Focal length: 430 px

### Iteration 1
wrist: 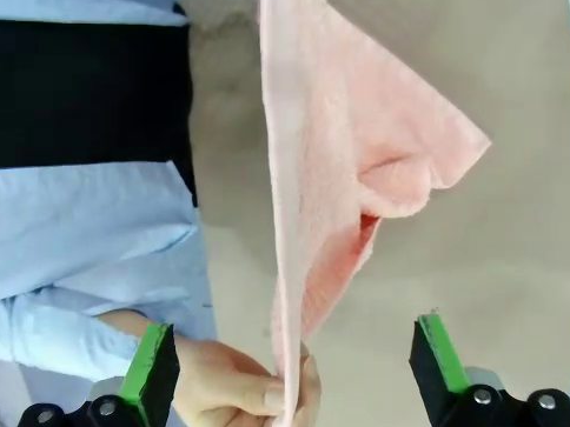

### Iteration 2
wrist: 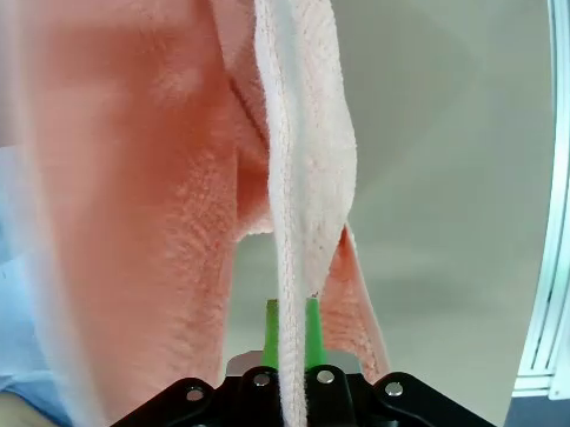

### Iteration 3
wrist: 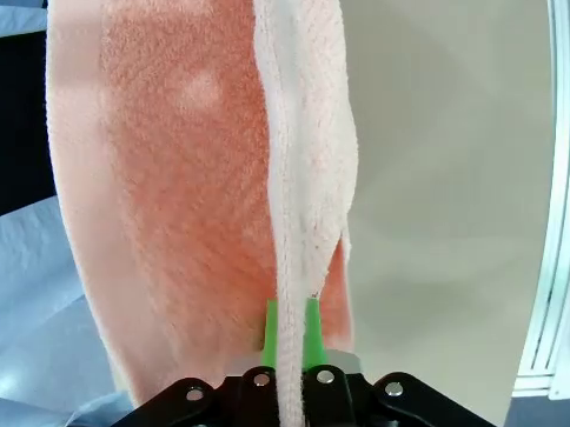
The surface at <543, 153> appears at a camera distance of 0.417 metres.
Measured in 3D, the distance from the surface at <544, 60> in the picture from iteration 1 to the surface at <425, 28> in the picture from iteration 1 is 0.165 metres.
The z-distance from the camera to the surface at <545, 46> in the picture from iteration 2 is 0.389 metres.
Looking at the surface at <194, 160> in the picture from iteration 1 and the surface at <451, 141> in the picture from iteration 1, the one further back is the surface at <194, 160> in the picture from iteration 1.
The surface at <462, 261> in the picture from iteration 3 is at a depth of 0.464 metres.
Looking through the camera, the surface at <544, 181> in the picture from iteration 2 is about 0.424 metres away.
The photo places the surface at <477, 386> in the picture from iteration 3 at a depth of 0.496 metres.
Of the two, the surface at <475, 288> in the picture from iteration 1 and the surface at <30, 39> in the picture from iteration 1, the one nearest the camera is the surface at <30, 39> in the picture from iteration 1.
